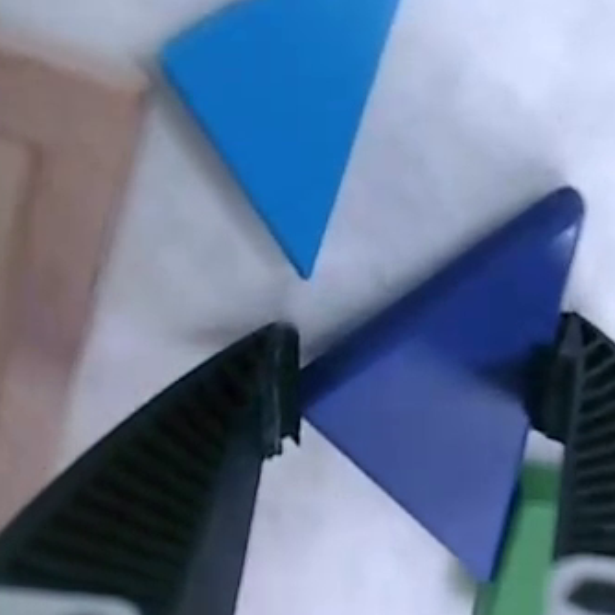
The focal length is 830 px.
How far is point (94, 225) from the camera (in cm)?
10.9
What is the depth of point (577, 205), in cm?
10.6
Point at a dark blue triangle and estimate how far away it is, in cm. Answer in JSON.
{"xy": [442, 382], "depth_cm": 11.6}
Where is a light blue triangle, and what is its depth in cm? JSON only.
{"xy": [295, 76], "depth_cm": 9.5}
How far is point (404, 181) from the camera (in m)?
0.110
